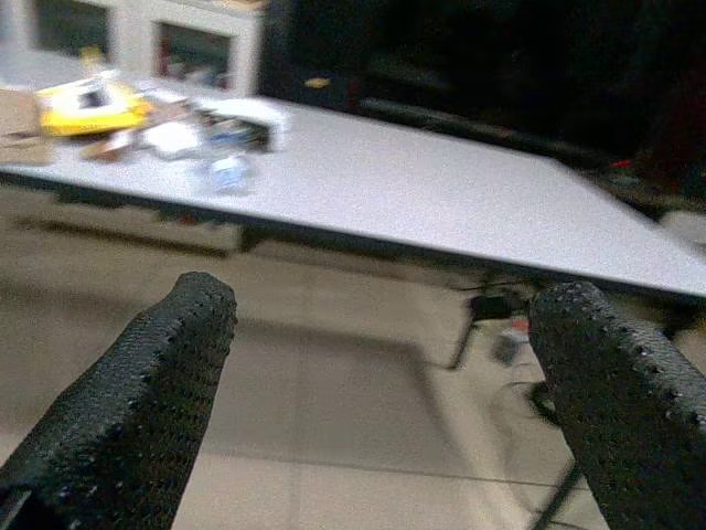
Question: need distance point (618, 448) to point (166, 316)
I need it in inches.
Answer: 3.1 in

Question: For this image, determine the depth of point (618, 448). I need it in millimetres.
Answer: 73 mm

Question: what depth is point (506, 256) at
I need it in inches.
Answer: 20.7 in

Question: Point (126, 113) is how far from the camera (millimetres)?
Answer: 585 mm

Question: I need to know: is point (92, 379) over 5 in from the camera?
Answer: nope

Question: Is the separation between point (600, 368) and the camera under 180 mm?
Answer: yep

